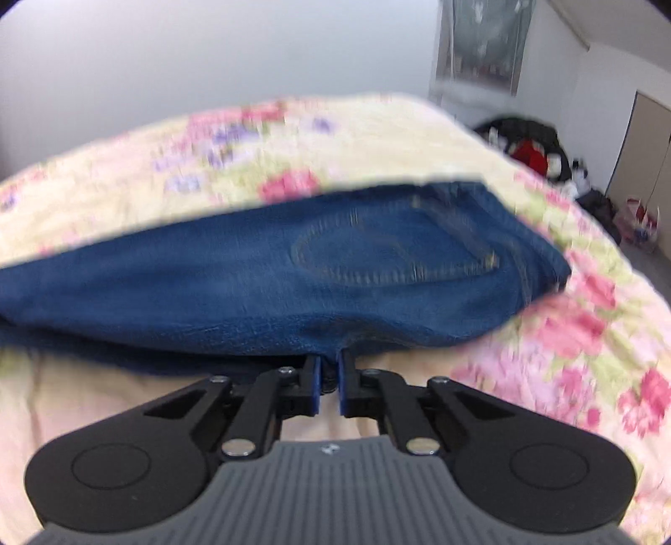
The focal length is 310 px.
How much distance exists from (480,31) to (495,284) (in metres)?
2.39

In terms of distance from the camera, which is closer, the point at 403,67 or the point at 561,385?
the point at 561,385

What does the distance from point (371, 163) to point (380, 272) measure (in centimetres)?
27.8

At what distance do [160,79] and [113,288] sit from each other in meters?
1.78

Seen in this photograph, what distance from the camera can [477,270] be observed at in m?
0.26

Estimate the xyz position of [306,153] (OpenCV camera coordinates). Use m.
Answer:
(-0.041, -0.221, 0.507)

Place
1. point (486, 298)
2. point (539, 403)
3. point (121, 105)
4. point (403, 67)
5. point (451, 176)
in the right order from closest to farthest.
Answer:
1. point (539, 403)
2. point (486, 298)
3. point (451, 176)
4. point (121, 105)
5. point (403, 67)

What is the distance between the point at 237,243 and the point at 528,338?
11.87 inches

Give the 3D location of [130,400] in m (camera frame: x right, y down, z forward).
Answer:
(-0.157, 0.093, 0.197)

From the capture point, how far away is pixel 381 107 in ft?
2.40

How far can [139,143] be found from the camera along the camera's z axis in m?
0.64

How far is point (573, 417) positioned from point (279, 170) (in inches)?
18.87

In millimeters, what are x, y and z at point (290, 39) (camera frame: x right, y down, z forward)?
(-231, -1400, 1400)

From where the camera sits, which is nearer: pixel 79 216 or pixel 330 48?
pixel 79 216

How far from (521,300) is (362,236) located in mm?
171

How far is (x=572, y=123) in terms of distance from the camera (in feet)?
6.49

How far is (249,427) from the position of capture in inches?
2.52

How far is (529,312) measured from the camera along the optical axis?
26.3 cm

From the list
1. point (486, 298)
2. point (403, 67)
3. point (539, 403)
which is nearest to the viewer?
point (539, 403)

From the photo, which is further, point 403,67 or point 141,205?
point 403,67

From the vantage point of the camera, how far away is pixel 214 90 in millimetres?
1494

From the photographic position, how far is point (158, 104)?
144.5 centimetres

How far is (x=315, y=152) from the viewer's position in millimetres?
507
